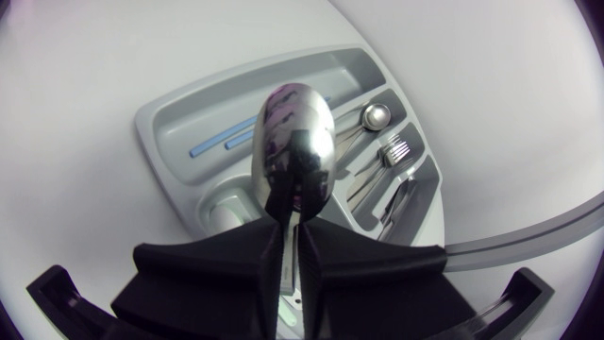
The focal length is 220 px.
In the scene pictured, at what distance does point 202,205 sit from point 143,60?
181mm

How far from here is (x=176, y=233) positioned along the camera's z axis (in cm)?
15.5

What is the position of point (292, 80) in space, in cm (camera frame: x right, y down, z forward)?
(-0.2, -10.7, 27.9)

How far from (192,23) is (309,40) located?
0.670 ft

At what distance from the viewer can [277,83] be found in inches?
10.32

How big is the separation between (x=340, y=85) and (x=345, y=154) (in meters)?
0.13

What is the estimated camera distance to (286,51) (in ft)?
0.98

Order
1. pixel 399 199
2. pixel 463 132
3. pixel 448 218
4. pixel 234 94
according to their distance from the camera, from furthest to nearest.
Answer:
1. pixel 448 218
2. pixel 463 132
3. pixel 399 199
4. pixel 234 94

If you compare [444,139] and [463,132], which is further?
[444,139]

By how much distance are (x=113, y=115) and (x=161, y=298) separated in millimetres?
202

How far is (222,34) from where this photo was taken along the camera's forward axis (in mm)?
248

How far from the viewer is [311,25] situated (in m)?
0.37

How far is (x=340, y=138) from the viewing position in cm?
28.3

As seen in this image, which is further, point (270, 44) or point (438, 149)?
point (438, 149)

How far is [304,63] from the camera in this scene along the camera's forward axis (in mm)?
256

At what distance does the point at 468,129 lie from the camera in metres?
0.42

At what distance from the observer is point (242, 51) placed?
0.26m

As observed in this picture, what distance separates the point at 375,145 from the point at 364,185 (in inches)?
2.33

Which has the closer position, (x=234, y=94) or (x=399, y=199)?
(x=234, y=94)

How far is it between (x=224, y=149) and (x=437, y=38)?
530 millimetres

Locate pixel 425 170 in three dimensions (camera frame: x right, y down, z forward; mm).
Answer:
(236, 20, 333)

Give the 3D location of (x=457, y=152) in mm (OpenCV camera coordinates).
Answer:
(459, -19, 474)

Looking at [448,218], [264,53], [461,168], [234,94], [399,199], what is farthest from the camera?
[448,218]
